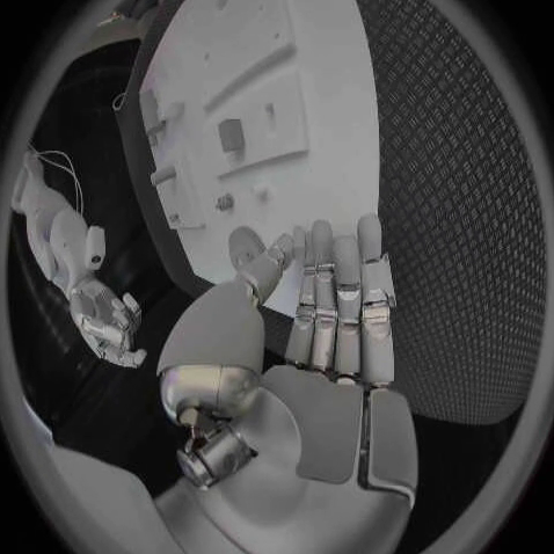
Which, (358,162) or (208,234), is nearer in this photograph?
(358,162)

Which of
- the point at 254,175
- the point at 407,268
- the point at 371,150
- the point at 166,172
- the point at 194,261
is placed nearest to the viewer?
the point at 371,150

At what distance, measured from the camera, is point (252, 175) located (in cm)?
14.1

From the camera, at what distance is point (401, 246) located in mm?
100

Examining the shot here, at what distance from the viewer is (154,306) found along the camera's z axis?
1.110 meters

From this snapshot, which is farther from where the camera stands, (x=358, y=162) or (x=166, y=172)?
(x=166, y=172)

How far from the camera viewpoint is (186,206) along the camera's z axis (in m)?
0.223

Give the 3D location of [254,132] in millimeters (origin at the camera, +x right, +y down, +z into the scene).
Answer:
(-20, -98, 110)

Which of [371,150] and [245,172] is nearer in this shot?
[371,150]

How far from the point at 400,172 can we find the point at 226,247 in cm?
22.0

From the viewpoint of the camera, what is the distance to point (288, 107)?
0.087 m

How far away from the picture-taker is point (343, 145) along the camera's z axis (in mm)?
90

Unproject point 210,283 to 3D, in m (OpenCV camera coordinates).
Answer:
(-0.151, 0.011, 0.333)

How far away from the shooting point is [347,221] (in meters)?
0.116

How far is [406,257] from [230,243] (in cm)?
19.3

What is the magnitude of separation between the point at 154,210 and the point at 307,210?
46.6 centimetres

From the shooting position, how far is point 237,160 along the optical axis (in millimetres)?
133

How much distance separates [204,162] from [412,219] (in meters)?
0.220

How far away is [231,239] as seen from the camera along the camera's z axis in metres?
0.192

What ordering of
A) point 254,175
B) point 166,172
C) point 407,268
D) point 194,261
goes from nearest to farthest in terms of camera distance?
1. point 407,268
2. point 254,175
3. point 166,172
4. point 194,261

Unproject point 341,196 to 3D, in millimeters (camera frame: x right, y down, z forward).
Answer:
(50, -51, 109)

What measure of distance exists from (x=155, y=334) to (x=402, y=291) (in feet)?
4.461

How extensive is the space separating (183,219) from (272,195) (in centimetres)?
19.6
